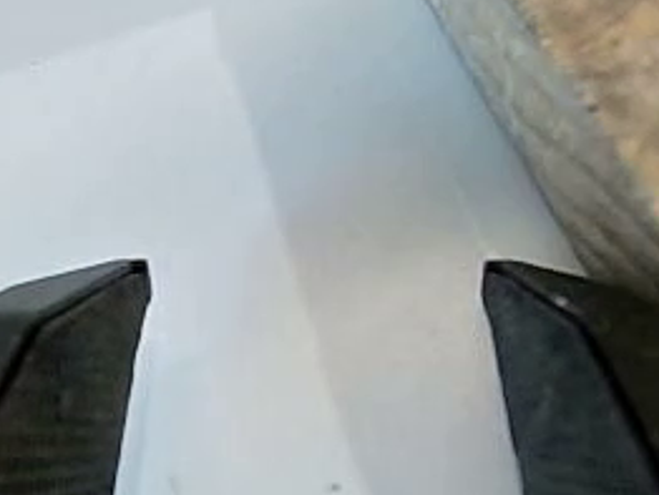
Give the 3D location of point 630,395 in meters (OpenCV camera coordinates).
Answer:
(0.024, 0.012, 0.063)

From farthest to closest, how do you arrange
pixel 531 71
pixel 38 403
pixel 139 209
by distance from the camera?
pixel 139 209 > pixel 531 71 > pixel 38 403

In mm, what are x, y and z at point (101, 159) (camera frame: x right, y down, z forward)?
(-40, -15, 132)

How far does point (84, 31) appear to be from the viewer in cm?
14.8

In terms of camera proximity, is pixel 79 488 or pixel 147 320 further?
pixel 147 320

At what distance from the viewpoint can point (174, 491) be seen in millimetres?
102

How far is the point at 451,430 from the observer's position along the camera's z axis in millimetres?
99

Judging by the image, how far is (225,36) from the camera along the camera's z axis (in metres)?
0.142

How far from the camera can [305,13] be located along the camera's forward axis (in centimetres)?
14.1

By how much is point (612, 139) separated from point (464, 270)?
32 mm

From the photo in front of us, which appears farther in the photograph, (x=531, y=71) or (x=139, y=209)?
(x=139, y=209)

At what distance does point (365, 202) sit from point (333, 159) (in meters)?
0.010

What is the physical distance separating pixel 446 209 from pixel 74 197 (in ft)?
0.207

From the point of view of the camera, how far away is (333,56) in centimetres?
13.5

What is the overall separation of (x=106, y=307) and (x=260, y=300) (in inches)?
1.24

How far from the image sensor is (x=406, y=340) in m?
0.107

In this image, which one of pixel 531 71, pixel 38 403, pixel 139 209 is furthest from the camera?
pixel 139 209

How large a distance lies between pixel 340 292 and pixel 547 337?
0.137 feet

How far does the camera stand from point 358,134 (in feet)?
0.414

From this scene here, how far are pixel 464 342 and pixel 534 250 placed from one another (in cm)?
1.7

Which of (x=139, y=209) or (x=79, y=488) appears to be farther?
(x=139, y=209)

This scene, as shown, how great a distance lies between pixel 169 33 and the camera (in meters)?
0.144

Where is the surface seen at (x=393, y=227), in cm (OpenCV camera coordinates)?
(1.0, -0.3, 11.6)
